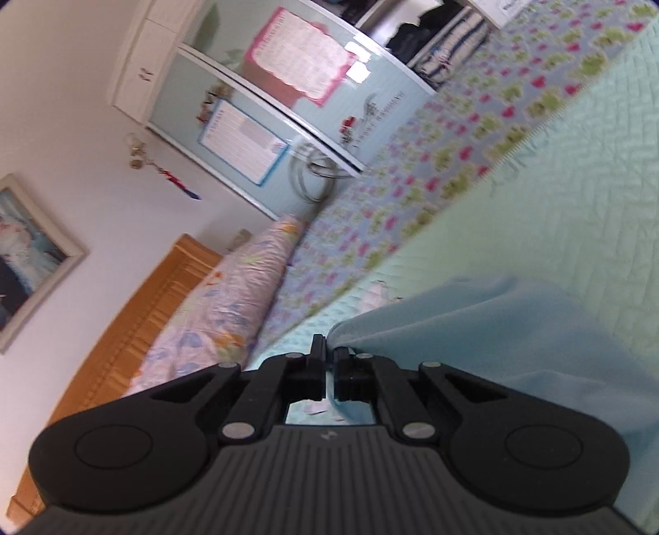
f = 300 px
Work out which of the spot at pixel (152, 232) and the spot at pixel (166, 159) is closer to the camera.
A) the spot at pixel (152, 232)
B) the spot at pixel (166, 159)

A

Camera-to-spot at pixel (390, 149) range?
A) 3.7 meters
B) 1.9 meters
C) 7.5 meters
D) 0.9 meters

D

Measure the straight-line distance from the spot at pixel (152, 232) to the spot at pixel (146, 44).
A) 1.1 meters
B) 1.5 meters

B

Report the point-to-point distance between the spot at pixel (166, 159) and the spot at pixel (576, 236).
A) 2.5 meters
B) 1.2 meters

A

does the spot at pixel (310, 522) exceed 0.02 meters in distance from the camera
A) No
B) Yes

B

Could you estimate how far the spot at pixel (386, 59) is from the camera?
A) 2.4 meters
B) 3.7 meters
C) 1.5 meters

C

